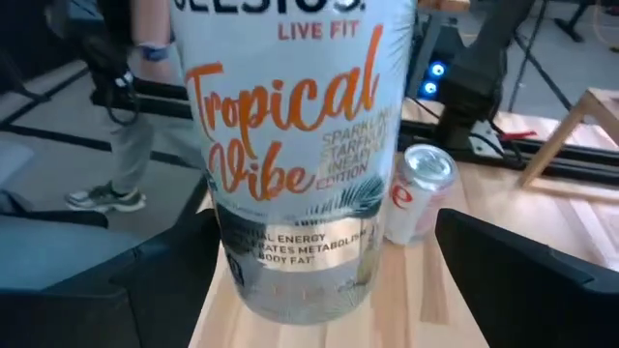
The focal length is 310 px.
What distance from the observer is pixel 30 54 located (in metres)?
1.909

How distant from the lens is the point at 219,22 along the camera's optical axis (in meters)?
0.060

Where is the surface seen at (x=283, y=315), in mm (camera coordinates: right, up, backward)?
(-7, -44, -97)

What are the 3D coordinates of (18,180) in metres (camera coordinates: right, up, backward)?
(-1.376, -0.043, -1.484)

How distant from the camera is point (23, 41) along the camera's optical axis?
1851 mm

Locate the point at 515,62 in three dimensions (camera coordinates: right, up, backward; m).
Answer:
(1.858, 0.976, -2.788)

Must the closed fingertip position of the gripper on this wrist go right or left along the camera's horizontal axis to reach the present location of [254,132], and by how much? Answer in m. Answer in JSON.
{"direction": "left", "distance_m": 0.022}

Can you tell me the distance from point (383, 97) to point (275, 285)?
6.0 cm

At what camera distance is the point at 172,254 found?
7.4 cm

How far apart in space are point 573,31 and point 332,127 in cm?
478.7

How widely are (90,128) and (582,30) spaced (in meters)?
4.968

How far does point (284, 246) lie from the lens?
0.275ft

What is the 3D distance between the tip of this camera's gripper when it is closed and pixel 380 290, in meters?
0.281

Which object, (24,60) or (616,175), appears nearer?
(616,175)

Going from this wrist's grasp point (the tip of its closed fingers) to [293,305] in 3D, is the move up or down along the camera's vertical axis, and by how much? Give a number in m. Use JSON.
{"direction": "down", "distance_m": 0.022}

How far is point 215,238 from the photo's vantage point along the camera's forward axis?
99 millimetres

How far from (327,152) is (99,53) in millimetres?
553

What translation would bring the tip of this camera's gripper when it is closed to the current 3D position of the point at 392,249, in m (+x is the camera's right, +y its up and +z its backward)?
(0.095, -0.080, -0.285)

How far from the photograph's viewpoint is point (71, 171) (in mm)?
1549

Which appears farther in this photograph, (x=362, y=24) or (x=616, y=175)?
(x=616, y=175)

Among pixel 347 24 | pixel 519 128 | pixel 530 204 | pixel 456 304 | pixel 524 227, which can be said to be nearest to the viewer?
pixel 347 24

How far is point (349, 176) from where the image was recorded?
0.077 m

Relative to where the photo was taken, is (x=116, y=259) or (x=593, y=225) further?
(x=593, y=225)

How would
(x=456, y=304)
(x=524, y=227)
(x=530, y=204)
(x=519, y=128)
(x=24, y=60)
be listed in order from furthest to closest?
1. (x=24, y=60)
2. (x=519, y=128)
3. (x=530, y=204)
4. (x=524, y=227)
5. (x=456, y=304)

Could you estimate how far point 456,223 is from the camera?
95 millimetres

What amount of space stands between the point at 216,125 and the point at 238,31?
0.021 m

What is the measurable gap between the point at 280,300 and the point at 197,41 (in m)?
0.073
